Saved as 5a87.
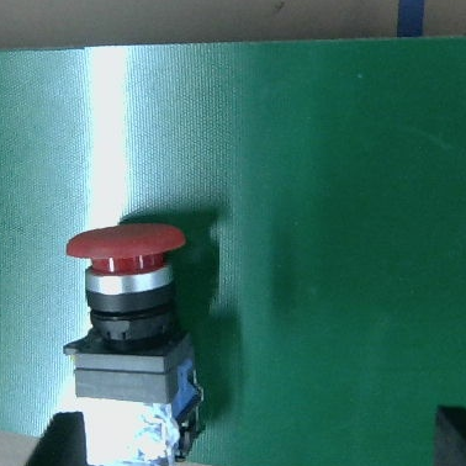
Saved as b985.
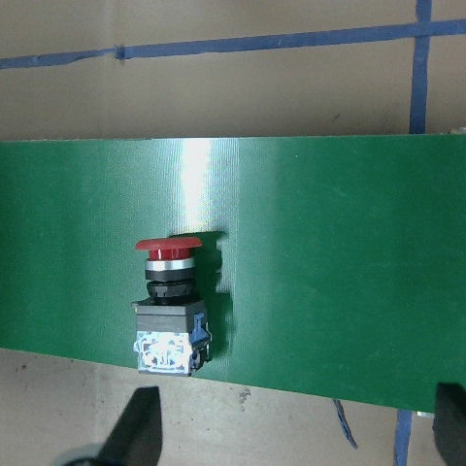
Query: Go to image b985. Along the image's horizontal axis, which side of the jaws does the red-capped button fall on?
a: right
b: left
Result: b
